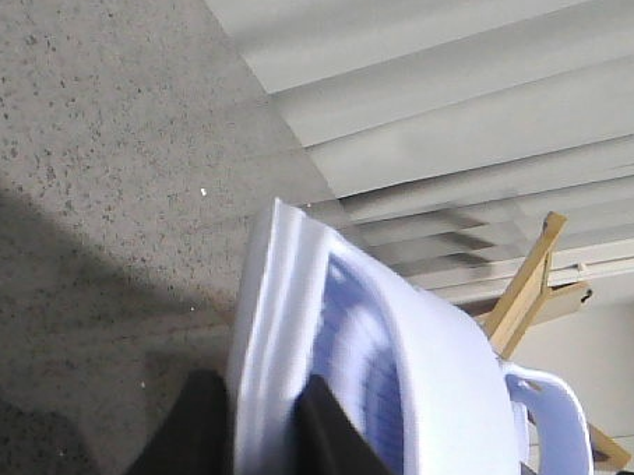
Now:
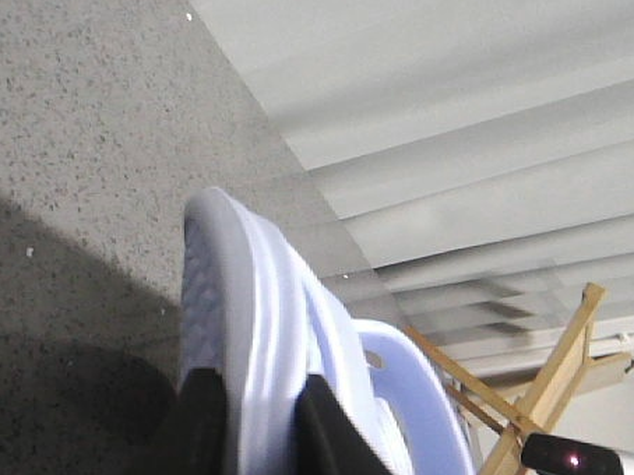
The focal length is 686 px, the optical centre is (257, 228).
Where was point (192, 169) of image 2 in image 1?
[140, 82]
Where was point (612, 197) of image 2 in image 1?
[578, 125]
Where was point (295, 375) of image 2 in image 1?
moved
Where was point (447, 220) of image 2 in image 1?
[412, 148]
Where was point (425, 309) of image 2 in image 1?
[388, 240]
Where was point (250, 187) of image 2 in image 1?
[207, 107]
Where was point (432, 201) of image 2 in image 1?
[397, 129]
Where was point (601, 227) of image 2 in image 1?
[565, 155]
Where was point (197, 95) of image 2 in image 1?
[146, 2]
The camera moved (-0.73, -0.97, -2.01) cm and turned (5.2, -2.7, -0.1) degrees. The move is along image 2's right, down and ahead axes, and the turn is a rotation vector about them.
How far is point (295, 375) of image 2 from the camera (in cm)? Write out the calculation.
In image 1: it moved, so can't triangulate
Depth ≈ 10.4 cm
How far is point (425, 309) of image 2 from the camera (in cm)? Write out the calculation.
In image 1: (388, 240)
Lens distortion: small
Without the rotation = (388, 240) rotated by (-5.2, 2.7, 0.1) degrees = (423, 303)
Disparity in y = 303 − 309 = -6 px, too small to triangulate
Depth ≈ 109.8 cm
